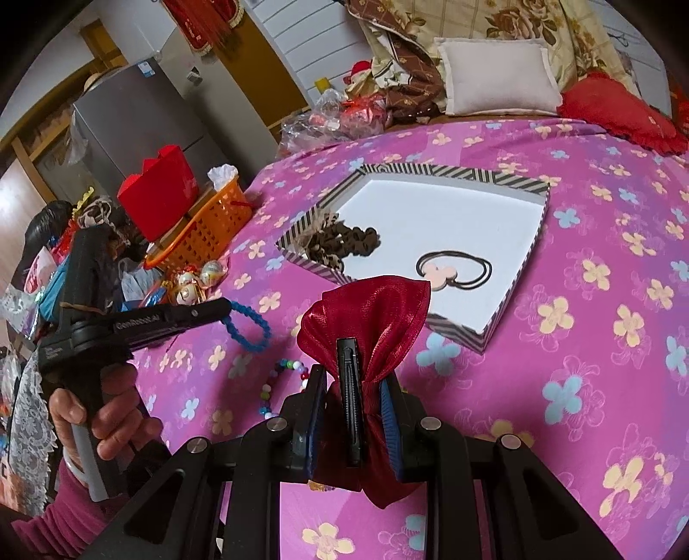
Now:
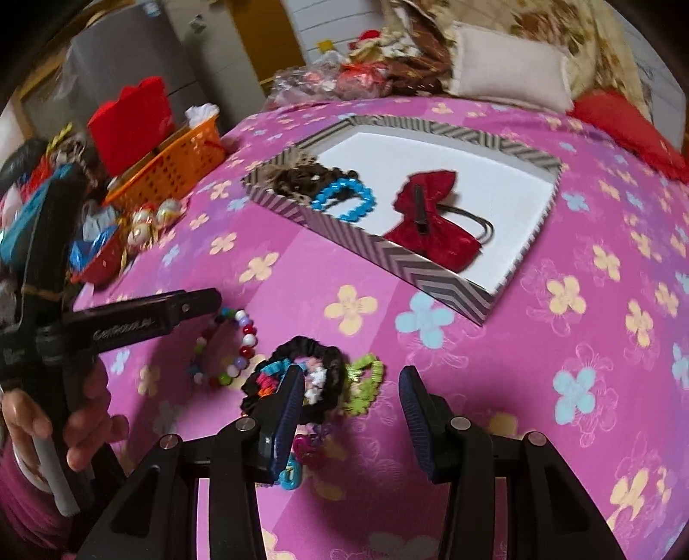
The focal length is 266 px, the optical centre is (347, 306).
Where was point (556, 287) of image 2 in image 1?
[546, 309]
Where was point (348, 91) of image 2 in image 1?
[353, 129]
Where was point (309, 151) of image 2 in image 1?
[330, 208]
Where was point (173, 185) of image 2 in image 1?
[209, 246]
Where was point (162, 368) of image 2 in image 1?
[233, 411]
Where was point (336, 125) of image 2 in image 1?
[350, 177]
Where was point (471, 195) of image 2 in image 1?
[471, 234]
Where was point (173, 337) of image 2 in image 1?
[240, 385]
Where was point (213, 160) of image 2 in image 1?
[242, 217]
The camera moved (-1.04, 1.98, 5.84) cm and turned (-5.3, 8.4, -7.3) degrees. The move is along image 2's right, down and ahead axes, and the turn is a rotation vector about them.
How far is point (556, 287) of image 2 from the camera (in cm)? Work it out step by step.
Match in image 1: (546, 309)
Lens distortion: too large to triangulate
Depth by eye ≈ 15.5 cm
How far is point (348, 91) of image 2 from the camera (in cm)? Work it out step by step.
Match in image 1: (353, 129)
Lens distortion: too large to triangulate
Depth by eye ≈ 65.5 cm
